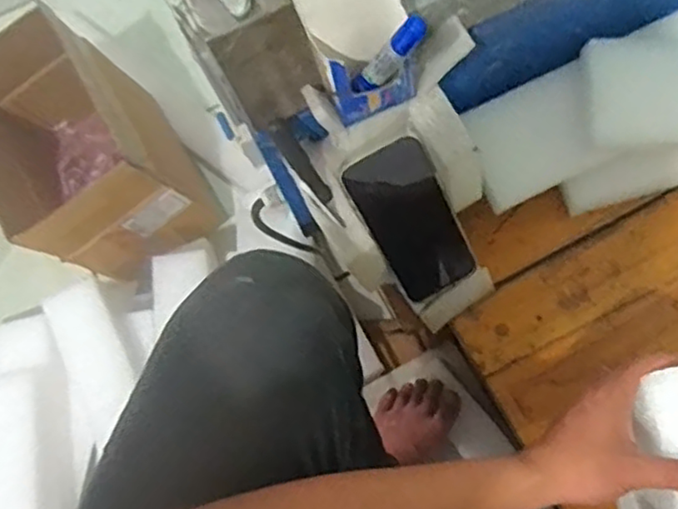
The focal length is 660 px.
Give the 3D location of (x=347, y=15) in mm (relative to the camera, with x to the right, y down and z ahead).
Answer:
(10, -172, 504)

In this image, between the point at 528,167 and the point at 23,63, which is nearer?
the point at 528,167

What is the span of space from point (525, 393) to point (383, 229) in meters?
0.269

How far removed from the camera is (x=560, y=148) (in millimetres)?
648

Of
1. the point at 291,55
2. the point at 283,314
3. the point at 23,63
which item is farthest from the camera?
the point at 23,63

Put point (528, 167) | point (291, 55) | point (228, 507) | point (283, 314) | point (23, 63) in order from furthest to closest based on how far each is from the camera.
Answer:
point (23, 63), point (528, 167), point (291, 55), point (283, 314), point (228, 507)

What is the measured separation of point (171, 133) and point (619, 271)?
790mm

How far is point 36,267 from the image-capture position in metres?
1.172

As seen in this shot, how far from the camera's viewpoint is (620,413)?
1.452 feet

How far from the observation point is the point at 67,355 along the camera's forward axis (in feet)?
2.911

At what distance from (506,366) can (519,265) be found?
0.114 m

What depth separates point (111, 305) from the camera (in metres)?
0.915

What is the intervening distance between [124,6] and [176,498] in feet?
3.966

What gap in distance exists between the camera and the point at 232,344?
0.428 m

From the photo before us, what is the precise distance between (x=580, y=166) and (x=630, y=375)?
0.267 m

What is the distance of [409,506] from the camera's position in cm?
40.0

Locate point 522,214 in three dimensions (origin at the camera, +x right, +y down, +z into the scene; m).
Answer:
(0.203, -0.042, 0.708)

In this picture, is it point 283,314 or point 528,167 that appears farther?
point 528,167

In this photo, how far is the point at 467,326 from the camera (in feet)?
2.221

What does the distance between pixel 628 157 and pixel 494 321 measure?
0.218 meters

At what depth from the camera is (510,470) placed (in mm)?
427

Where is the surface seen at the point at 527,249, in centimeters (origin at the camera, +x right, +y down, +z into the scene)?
(20.6, -0.4, 69.6)

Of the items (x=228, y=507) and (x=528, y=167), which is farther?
(x=528, y=167)
